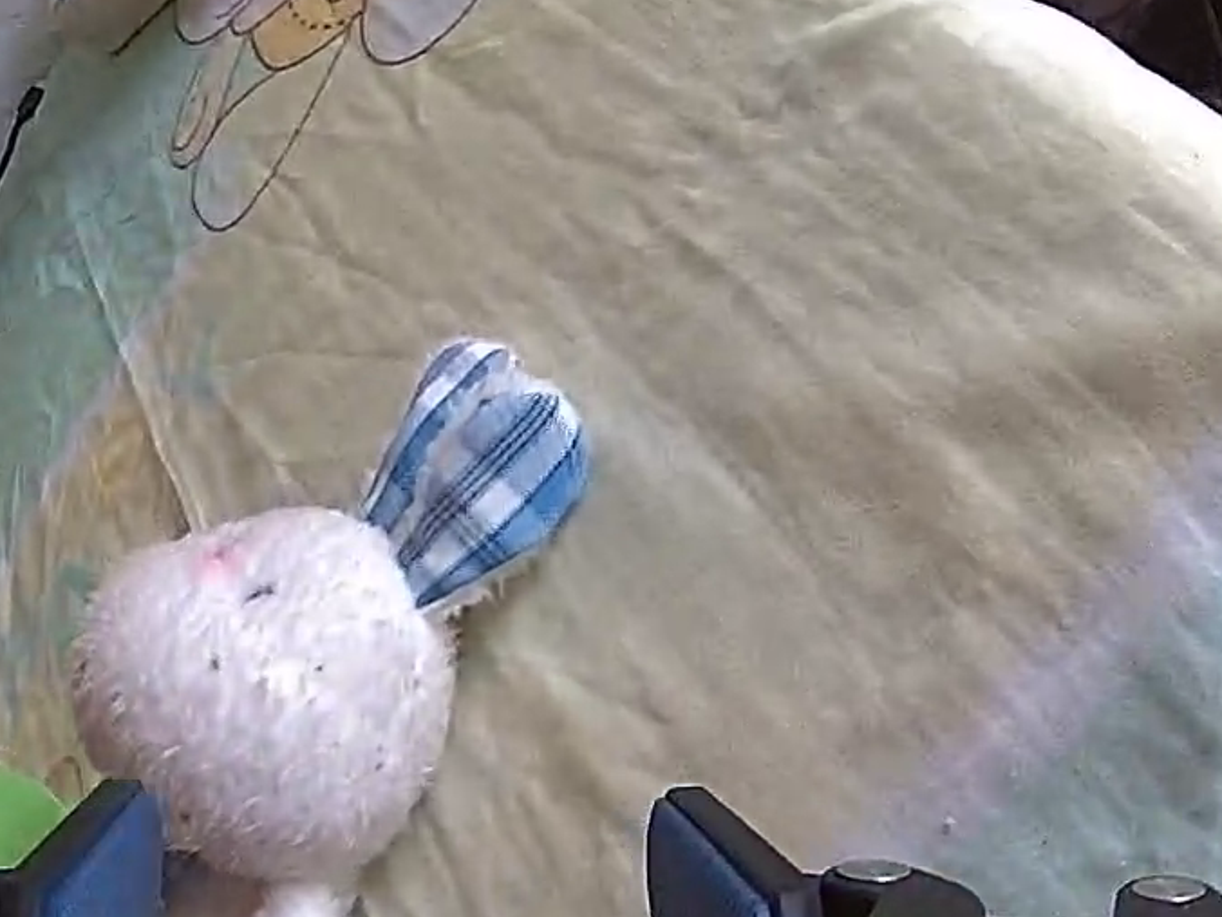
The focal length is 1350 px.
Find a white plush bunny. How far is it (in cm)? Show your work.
Location: (266, 671)
Edge pixels: (100, 590), (438, 760)
Apparent span = √((438 − 100)² + (760 − 590)²) = 378 px
Real span ≈ 7.3 cm
Depth = focal length × real span ÷ apparent span = 1350 × 7.3 ÷ 378 = 26.1 cm
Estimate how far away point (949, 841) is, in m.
0.18
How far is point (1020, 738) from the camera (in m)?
0.18
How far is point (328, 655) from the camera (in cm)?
24.0
